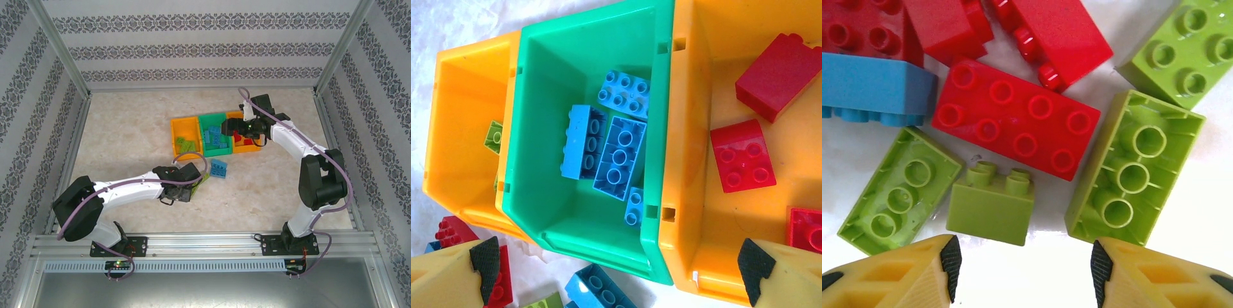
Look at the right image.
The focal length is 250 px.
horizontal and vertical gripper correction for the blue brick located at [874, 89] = Left by 5.5 cm / up by 5.4 cm
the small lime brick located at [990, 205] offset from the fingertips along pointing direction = 1.1 cm
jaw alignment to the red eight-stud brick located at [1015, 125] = Left by 0.4 cm / up by 3.8 cm
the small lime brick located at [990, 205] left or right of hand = Left
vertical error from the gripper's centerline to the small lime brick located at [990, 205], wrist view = Up by 1.1 cm
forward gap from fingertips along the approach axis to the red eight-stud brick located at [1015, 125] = 2.8 cm
